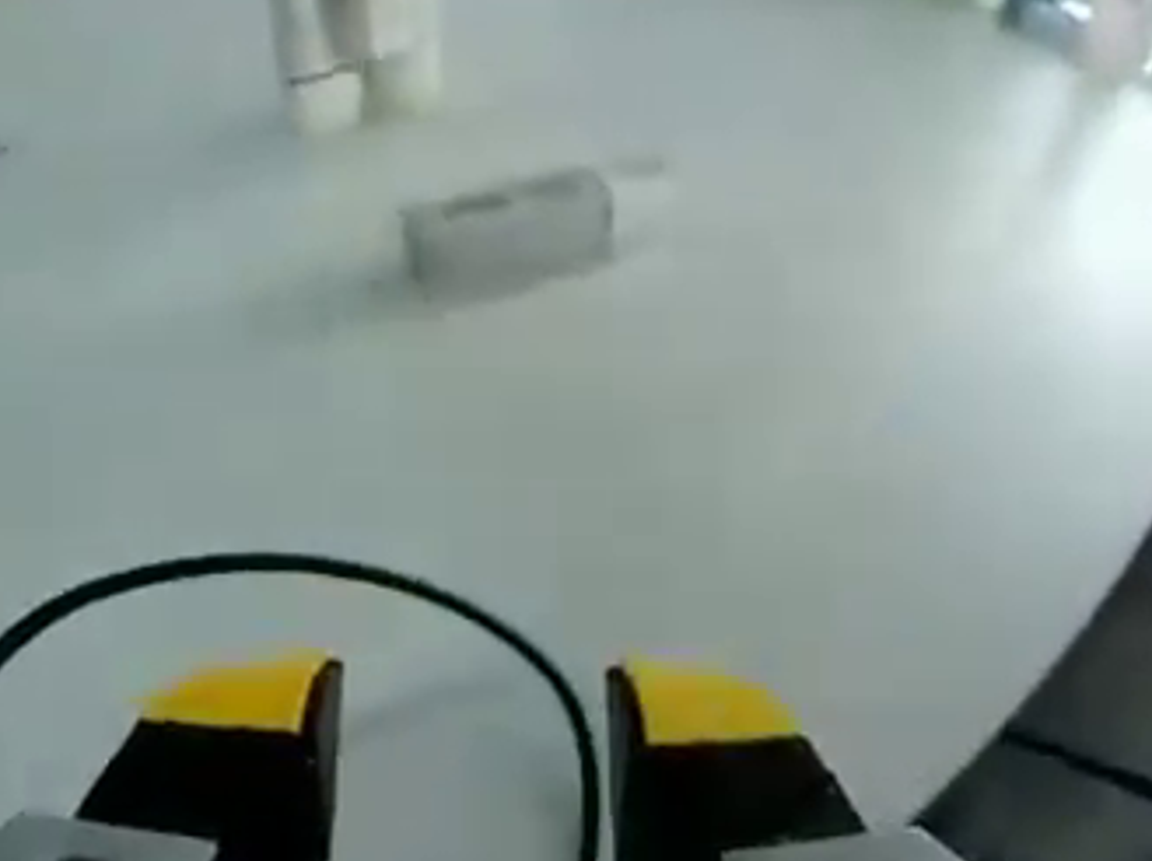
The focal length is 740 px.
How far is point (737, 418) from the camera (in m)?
0.242
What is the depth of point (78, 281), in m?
0.294
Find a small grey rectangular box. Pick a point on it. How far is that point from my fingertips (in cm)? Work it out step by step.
Where the fingertips would meet: at (463, 613), depth ≈ 12.4 cm
Small grey rectangular box: at (505, 225), depth ≈ 28.1 cm
Ahead = object depth - fingertip depth = 28.1 - 12.4 = 15.7 cm
Right of the fingertips ≈ 1.3 cm
Down from the fingertips ≈ -8.9 cm
Distance = sqrt(ahead^2 + right^2 + down^2) = sqrt(15.7^2 + 1.3^2 + (-8.9)^2) = 18.1 cm
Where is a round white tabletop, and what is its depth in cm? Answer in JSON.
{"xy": [796, 362], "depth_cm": 26.3}
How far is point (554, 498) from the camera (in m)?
0.218
